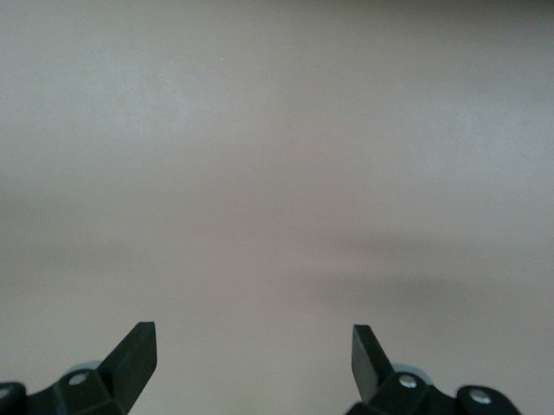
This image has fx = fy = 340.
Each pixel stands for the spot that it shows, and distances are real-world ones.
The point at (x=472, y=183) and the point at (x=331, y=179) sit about 23.7 cm from each other.
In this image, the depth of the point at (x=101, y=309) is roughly 59.3 cm.
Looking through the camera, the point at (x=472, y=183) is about 55.9 cm away.
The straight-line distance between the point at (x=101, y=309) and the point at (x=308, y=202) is 41.3 cm.
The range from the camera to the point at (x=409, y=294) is 59.1 cm.
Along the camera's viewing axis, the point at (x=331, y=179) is 55.8 cm out.
